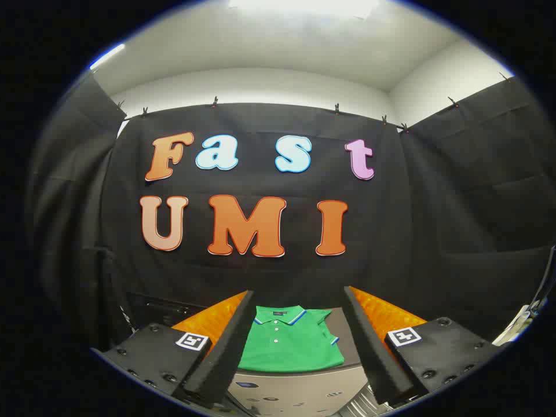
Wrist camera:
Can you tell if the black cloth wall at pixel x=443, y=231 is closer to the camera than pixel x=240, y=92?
yes
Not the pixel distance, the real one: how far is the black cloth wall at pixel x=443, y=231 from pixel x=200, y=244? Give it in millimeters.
1452 mm
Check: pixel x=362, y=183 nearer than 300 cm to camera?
yes
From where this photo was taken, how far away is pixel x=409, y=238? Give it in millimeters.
1114 mm
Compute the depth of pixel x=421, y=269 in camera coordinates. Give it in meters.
0.945 m
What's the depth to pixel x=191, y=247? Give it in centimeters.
94.4 cm
